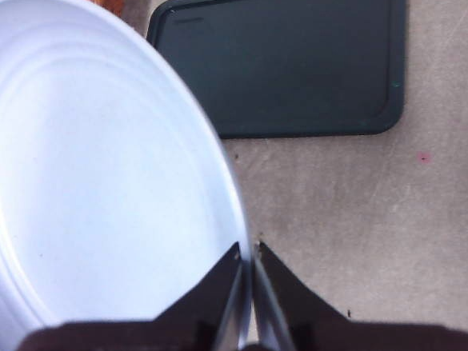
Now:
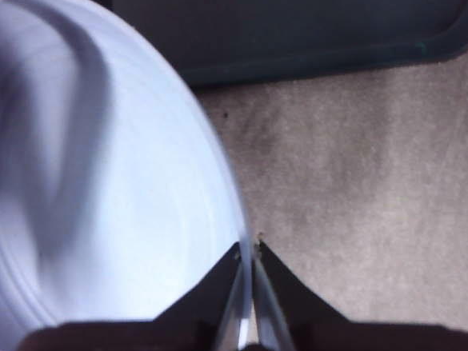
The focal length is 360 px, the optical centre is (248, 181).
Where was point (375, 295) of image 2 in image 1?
[331, 279]
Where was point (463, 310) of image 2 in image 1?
[387, 287]
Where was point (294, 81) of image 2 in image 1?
[286, 138]
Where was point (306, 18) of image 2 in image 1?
[296, 102]
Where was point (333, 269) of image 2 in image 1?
[303, 262]
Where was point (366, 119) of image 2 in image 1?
[329, 164]
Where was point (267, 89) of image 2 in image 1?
[267, 141]
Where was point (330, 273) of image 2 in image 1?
[301, 265]
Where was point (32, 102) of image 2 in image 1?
hidden
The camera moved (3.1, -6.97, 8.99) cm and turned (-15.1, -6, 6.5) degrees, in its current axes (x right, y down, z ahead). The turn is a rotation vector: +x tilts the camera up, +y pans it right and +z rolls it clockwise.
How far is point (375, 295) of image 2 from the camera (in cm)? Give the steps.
Same point in image 1: (331, 279)
Lens distortion: small
With the camera's turn undone = (331, 279) rotated by (15.1, 6, -6.5) degrees = (374, 171)
Shift in y = 171 - 295 = -124 px
Pixels from centre = 171 - 181 = -10 px
Depth = (focal length * move down - pixels from centre * move ahead) / shift = (360 * (-6.97) - (-10) * 8.99) / (-124) = (-2509.2 - (-89.9)) / (-124) = -2419.3 / (-124) = 19.5 cm
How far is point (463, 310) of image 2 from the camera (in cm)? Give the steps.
Same point in image 1: (387, 287)
Lens distortion: small
With the camera's turn undone = (387, 287) rotated by (15.1, 6, -6.5) degrees = (432, 173)
Shift in y = 173 - 310 = -137 px
Pixels from centre = 173 - 181 = -8 px
Depth = (focal length * move down - pixels from centre * move ahead) / shift = (360 * (-6.97) - (-8) * 8.99) / (-137) = (-2509.2 - (-71.92)) / (-137) = -2437.28 / (-137) = 17.8 cm
